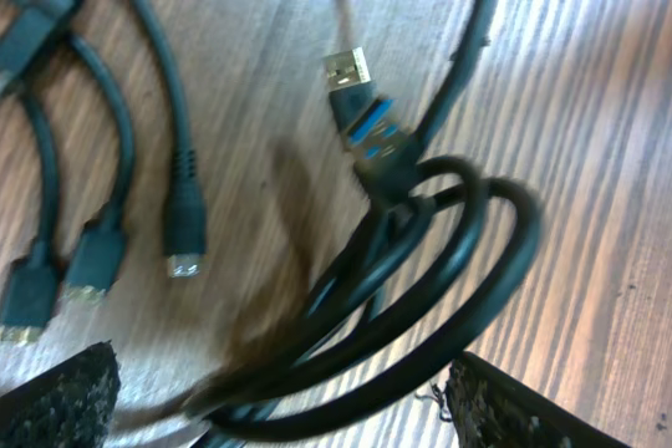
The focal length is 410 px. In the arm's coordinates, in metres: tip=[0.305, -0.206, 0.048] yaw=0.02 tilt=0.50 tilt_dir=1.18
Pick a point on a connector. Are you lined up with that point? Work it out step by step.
Connector: pixel (91, 278)
Going straight down, the gripper lands at: (285, 367)
Gap right in the image ≈ -0.055 m
Gap up in the image ≈ 0.016 m
Image right, in the arm's axes = (cos(yaw), sin(yaw)) = (cos(0.02), sin(0.02)) = (1.000, 0.020)
Image up, in the arm's axes = (-sin(yaw), cos(yaw)) = (-0.020, 1.000)
Move = gap right × image right + gap up × image up = -0.055 × (1.000, 0.020) + 0.016 × (-0.020, 1.000) = (-0.055, 0.015) m
New position = tip + move = (0.305, -0.206) + (-0.055, 0.015) = (0.250, -0.191) m
Distance to move = √((-0.055)² + 0.015²) = 0.057 m
Lined up (within 0.02 m)? 0.057 ≥ 0.02, so no
